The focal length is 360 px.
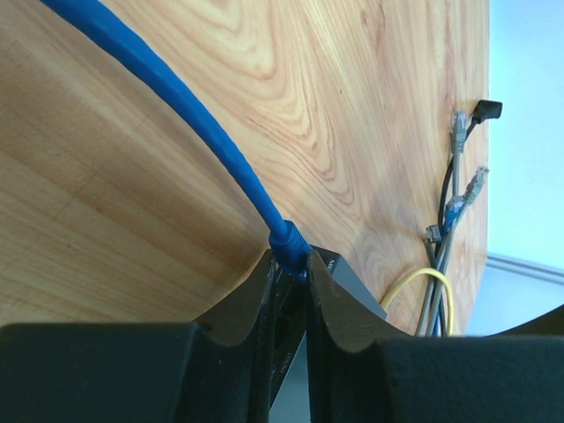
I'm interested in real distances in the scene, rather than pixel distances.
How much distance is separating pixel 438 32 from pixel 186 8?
23.8 cm

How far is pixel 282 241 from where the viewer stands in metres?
0.133

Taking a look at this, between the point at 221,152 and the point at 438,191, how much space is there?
0.315 meters

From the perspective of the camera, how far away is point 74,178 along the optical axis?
9.0cm

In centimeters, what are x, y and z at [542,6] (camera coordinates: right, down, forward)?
(27.3, -21.5, 37.0)

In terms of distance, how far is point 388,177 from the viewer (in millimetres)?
253

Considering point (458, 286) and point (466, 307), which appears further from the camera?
point (466, 307)

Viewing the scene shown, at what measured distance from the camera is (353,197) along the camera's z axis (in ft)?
0.702

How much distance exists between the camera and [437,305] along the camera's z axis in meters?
0.409

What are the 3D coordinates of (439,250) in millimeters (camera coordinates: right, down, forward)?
(175, 43, 394)

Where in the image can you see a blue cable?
[176,92]

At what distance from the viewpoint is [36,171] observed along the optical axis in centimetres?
8.3

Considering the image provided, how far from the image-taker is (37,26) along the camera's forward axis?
7.8 centimetres

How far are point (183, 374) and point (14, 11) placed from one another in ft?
0.269

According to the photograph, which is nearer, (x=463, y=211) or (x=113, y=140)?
(x=113, y=140)

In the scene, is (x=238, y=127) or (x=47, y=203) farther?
(x=238, y=127)

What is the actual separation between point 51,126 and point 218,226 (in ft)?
0.202

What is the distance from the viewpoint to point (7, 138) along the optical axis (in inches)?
3.06
